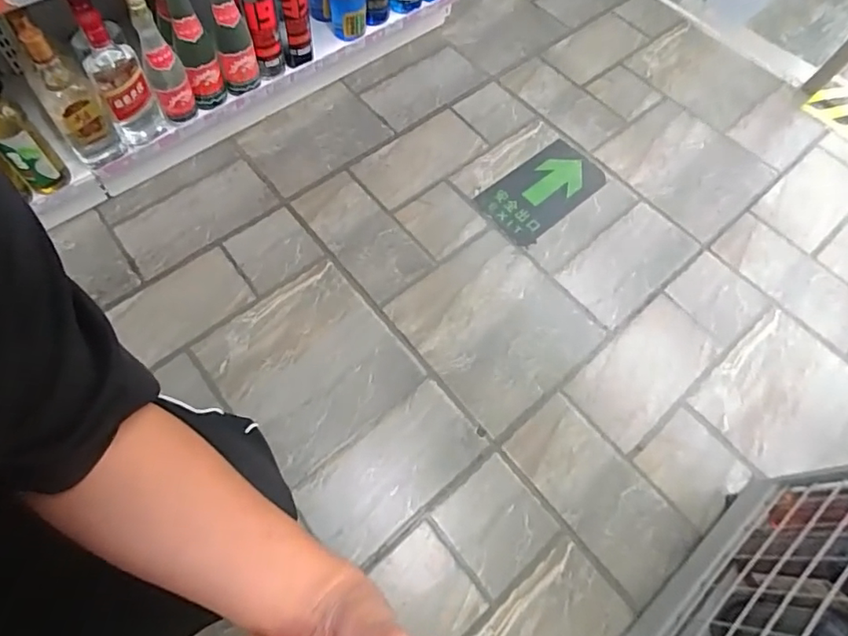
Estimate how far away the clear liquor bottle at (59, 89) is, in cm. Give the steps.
Edges: (14, 12), (108, 161)
Actual span: about 29.0 cm
Span in the image = sqrt((108 - 14)^2 + (161 - 12)^2) = 176 px
Focal length: about 520 px
Depth = focal length * actual span / span in the image = 520 * 29.0 / 176 = 85.7 cm
